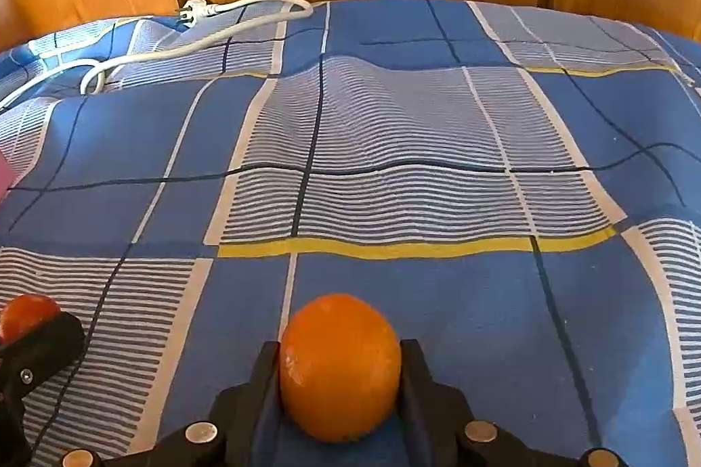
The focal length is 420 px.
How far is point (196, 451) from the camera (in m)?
0.070
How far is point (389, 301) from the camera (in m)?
0.136
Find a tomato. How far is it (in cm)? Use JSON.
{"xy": [25, 315], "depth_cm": 12.2}
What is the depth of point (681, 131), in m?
0.176
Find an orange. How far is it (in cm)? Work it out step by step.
Pixel: (340, 366)
Endpoints: (277, 368), (401, 368)
Size in pixels = 401 − 277 = 124 px
Actual size ≈ 3.1 cm
Distance = focal length × actual size ÷ size in pixels = 420 × 3.1 ÷ 124 = 10.5 cm
